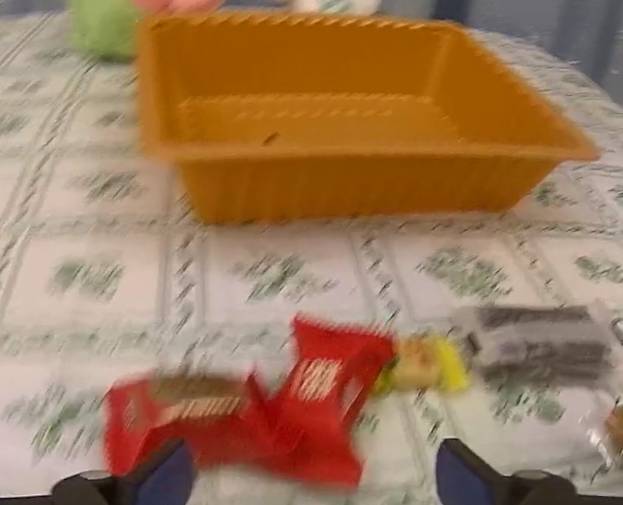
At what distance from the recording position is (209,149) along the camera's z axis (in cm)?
26.3

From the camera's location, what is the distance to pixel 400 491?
0.202m

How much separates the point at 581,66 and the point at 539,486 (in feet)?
3.212

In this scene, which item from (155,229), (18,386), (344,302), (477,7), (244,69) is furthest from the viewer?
(477,7)

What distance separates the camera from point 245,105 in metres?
0.436

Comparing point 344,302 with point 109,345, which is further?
point 344,302

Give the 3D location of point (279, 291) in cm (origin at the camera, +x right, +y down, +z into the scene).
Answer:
(-1.6, 1.9, 28.4)

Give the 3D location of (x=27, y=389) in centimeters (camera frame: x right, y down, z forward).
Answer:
(-12.1, 5.6, 21.6)

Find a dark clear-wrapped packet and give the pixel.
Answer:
(541, 343)

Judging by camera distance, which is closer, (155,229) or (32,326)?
(32,326)

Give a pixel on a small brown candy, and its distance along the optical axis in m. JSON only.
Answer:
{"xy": [621, 427], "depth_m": 0.223}

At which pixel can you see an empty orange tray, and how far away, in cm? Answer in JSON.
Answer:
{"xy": [349, 186], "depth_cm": 31.4}

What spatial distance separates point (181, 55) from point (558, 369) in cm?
34.2

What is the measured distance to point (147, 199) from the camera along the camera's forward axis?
1.094 ft

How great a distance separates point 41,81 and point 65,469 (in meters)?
0.393

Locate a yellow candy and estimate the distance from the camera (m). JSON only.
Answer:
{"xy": [426, 362], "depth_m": 0.244}

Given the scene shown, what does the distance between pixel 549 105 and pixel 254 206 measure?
22.1cm

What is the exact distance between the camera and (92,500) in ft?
0.274

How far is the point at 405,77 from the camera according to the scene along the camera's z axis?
47.3cm

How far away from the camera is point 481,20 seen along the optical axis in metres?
0.830

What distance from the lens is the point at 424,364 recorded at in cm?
24.4
